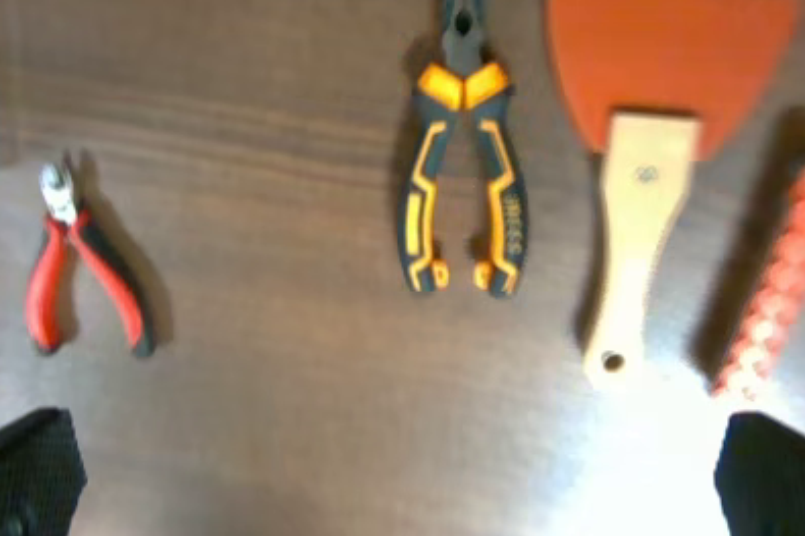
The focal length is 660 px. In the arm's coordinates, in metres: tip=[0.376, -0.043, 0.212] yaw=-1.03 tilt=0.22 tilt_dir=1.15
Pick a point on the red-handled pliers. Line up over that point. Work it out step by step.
Red-handled pliers: at (68, 223)
Going straight down, the gripper lands at: (453, 160)
Offset right in the picture ≈ -0.193 m
Offset up in the picture ≈ -0.037 m
Picture right, in the arm's axes = (cos(yaw), sin(yaw)) = (cos(-1.03), sin(-1.03)) = (0.515, -0.857)
Picture up, in the arm's axes = (-sin(yaw), cos(yaw)) = (0.857, 0.515)
Move = offset right × picture right + offset up × picture up = -0.193 × (0.515, -0.857) + (-0.037) × (0.857, 0.515) = (-0.131, 0.146) m
Target = tip + move = (0.376, -0.043) + (-0.131, 0.146) = (0.245, 0.103) m
Length of the move = √((-0.131)² + 0.146²) = 0.196 m
Lined up already (within 0.02 m)? 0.196 ≥ 0.02, so no
